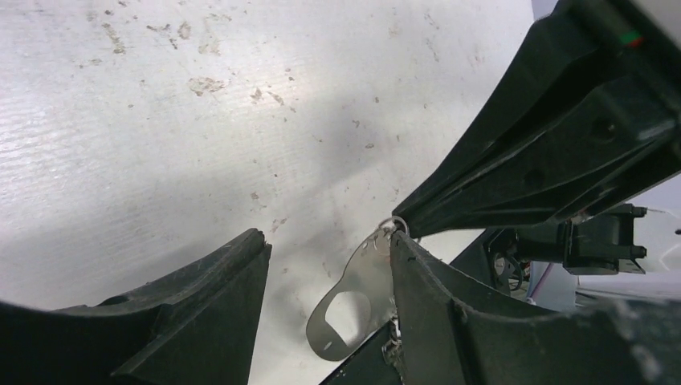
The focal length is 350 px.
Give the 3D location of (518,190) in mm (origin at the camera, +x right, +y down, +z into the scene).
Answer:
(75, -3, 145)

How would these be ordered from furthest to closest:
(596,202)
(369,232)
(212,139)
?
(369,232) > (212,139) > (596,202)

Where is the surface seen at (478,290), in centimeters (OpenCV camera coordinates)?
(3.3, 2.2, 8.1)

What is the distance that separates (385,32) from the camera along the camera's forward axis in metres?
0.329

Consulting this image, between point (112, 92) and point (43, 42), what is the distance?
3.2 cm

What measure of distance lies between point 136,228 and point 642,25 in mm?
228

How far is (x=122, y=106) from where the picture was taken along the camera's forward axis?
18.0 cm

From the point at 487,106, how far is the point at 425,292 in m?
0.102

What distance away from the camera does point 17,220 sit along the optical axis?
0.496ft

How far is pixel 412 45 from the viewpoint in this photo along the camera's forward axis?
35.6 centimetres

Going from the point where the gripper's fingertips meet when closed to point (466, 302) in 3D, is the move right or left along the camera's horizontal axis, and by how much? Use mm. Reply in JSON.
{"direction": "right", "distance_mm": 32}

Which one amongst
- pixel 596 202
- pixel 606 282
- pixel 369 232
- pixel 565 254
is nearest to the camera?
pixel 596 202

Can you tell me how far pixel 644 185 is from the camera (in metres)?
0.138

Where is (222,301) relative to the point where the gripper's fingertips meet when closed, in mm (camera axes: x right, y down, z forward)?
(-26, 11, -56)

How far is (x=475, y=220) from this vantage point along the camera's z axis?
19.1cm

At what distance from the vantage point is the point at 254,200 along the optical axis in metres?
0.230

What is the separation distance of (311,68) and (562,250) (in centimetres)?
40.1

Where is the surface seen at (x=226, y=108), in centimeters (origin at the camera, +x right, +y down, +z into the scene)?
(-7.1, -5.6, 21.8)

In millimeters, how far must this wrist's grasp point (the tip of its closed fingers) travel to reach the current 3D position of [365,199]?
156

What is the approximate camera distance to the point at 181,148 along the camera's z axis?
0.655ft

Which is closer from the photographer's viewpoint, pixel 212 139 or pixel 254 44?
pixel 212 139

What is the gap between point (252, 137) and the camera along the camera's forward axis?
0.231m

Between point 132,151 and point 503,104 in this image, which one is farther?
point 132,151

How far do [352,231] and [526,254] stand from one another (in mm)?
326

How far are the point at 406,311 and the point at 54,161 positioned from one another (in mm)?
171

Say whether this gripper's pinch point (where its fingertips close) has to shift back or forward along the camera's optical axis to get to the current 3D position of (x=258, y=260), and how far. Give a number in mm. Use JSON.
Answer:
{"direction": "back", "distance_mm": 18}

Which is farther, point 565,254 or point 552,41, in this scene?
point 565,254
